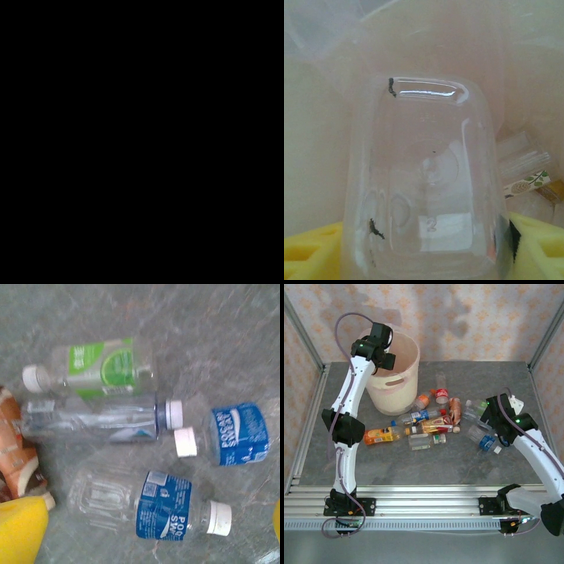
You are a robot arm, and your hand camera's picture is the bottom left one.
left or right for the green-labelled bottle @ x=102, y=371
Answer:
left
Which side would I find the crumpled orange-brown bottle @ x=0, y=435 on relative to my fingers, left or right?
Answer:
left
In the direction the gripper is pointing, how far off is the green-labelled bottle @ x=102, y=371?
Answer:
18.0 cm
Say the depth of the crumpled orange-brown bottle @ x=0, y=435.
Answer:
25.0 cm
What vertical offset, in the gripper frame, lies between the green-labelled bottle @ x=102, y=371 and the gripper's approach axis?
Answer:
up by 1.3 cm
